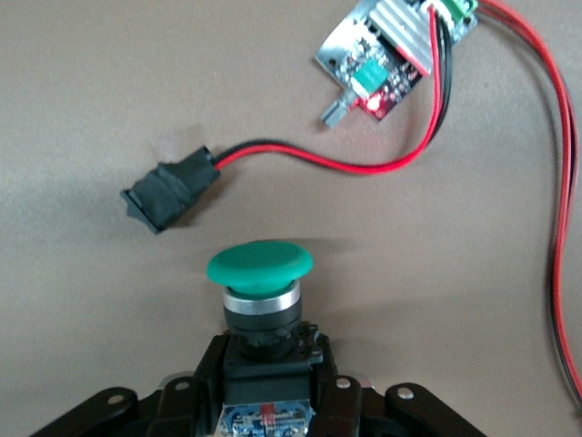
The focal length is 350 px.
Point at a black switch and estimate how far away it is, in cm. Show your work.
Pixel: (174, 191)
Endpoints: (135, 217), (213, 157)
Span in pixels = √((213 - 135)² + (217 - 157)²) = 98 px
Actual span ≈ 3.8 cm
Distance from the camera = focal length · actual span / span in pixels = 350 · 3.8 / 98 = 13.6 cm
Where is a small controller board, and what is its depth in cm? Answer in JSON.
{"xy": [382, 55], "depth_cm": 12.5}
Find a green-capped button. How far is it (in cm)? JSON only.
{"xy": [261, 268], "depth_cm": 12.2}
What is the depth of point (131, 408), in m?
0.107
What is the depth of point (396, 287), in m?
0.149
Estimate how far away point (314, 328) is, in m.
0.143
